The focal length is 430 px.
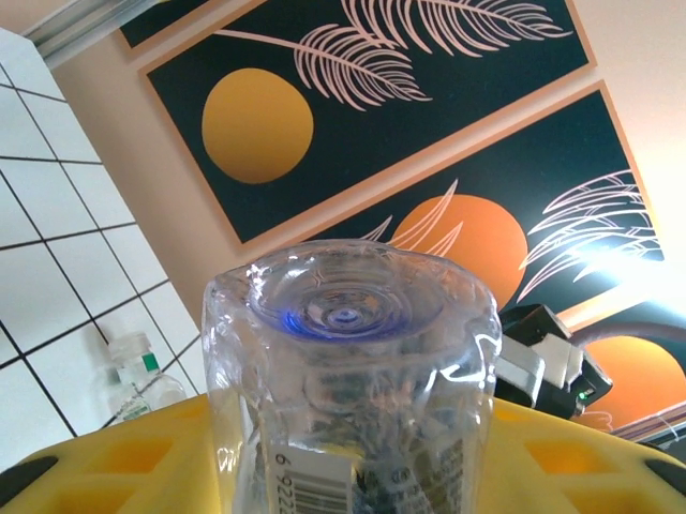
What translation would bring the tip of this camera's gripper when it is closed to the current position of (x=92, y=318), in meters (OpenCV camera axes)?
(-0.280, 0.032, 0.379)

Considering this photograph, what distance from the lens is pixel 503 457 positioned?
66 millimetres

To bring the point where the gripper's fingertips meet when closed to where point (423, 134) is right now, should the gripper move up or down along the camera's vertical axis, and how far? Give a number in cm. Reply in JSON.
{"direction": "up", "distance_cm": 23.0}

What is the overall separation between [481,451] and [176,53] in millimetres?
738

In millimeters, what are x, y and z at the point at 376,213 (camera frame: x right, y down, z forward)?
(58, -75, 694)

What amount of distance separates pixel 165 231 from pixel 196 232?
0.052 metres

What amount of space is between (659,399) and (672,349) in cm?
9.4

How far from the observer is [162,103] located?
67.2 cm

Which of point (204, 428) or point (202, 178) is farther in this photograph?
point (202, 178)

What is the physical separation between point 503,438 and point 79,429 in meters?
0.441

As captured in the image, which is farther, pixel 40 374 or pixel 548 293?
pixel 548 293

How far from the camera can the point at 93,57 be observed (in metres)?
0.661

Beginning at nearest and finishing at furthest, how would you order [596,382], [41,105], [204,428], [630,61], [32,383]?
[204,428], [596,382], [32,383], [41,105], [630,61]

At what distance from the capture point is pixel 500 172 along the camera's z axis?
0.669 m

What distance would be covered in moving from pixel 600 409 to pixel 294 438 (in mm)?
861

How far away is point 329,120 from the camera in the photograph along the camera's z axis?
26.25 inches

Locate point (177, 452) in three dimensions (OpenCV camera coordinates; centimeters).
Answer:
(-2.6, 3.0, 6.6)

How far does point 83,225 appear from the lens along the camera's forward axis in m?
0.528

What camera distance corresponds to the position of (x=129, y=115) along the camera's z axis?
2.221 ft

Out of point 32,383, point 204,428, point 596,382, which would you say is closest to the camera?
point 204,428

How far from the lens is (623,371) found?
729 mm

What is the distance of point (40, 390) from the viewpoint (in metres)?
0.375

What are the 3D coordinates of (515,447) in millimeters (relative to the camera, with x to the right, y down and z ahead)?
(28, 30, 67)

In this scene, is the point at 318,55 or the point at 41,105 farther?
the point at 318,55

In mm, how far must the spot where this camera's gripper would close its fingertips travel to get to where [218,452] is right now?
29

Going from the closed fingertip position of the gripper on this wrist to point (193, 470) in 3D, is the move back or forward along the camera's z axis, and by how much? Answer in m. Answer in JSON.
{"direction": "back", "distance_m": 0.027}
